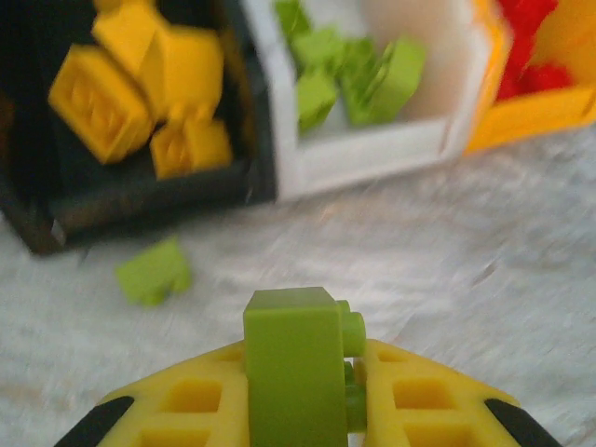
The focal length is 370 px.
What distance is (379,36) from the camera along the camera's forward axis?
0.818 feet

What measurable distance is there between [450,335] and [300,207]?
126 mm

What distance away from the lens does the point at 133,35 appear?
19.5cm

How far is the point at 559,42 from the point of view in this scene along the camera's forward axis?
25.1 cm

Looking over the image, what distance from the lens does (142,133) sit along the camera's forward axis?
0.644 feet

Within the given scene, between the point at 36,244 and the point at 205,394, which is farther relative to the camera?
the point at 36,244

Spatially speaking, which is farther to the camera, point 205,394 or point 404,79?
point 404,79

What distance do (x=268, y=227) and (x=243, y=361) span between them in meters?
0.15

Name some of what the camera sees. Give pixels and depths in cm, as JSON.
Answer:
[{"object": "orange bin", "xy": [521, 116], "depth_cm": 22.7}, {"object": "white bin", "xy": [372, 154], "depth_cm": 20.4}, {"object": "lime brick", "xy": [291, 354], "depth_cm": 6.5}, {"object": "stray green brick", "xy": [154, 271], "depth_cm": 17.5}]

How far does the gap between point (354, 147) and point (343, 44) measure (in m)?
0.07

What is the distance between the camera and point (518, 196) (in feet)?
0.88

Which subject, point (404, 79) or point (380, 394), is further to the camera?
point (404, 79)

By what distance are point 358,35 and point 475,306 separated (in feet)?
0.68

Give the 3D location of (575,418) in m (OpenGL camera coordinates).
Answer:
(0.180, -0.128, -0.238)

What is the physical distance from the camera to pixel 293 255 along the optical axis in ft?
0.73

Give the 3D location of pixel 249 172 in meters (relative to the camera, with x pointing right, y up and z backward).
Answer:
(-0.027, 0.026, -0.182)

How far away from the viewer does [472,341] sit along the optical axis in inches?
9.25

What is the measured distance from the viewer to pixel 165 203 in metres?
0.18
